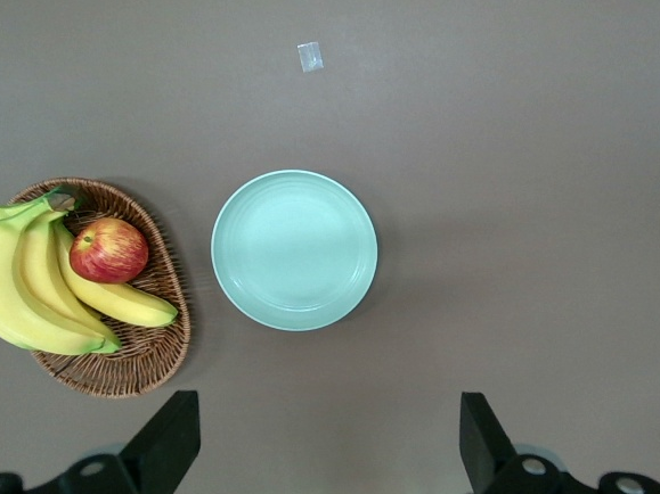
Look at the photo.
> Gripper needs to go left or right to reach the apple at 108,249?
left
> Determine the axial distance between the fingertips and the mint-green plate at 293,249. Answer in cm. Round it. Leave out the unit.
38
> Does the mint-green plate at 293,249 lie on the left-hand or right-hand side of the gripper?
left
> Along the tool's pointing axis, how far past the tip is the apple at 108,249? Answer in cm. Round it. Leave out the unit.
31
